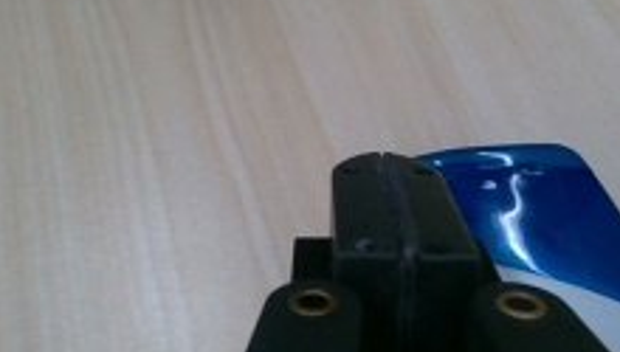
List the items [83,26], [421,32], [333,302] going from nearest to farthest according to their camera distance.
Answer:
[333,302] → [421,32] → [83,26]

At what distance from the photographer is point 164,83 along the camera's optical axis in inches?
7.06

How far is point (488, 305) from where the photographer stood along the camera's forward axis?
7.0cm

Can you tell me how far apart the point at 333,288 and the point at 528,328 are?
22 mm

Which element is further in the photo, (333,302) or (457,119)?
(457,119)

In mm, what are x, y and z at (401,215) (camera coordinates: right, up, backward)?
(13, -5, -84)

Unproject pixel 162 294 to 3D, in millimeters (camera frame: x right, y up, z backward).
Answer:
(-36, -29, -151)

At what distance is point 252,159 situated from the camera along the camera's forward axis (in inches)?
6.42

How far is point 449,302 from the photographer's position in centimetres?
7.5

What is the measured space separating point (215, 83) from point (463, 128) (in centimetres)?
7.1

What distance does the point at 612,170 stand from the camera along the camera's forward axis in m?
0.145

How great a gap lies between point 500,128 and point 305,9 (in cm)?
6.8

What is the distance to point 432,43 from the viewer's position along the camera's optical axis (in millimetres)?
170

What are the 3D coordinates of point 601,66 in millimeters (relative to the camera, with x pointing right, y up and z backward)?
(76, 29, -157)

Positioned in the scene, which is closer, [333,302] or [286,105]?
[333,302]

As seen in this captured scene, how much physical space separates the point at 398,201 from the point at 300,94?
0.087 metres

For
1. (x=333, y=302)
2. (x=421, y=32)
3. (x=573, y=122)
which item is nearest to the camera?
(x=333, y=302)

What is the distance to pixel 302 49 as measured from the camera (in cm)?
17.6

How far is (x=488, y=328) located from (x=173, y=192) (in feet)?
0.367

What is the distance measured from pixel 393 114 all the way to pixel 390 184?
0.234 ft

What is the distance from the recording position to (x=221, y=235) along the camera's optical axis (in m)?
0.155

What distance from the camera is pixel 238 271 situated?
0.150 meters
